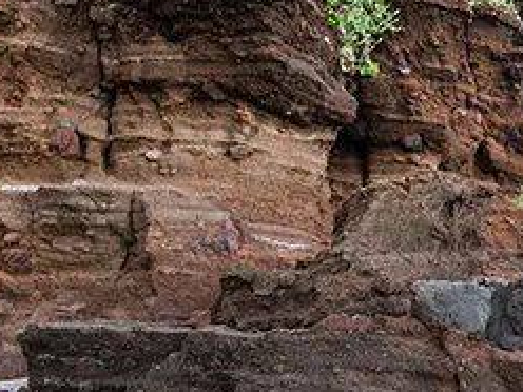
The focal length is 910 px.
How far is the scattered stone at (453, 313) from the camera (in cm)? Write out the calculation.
Edge pixels: (413, 308), (492, 308)
Real size ≈ 34.3 cm
Apparent size = 492 - 413 = 79 px
Depth = focal length * real size / apparent size = 910 * 34.3 / 79 = 395.1 cm
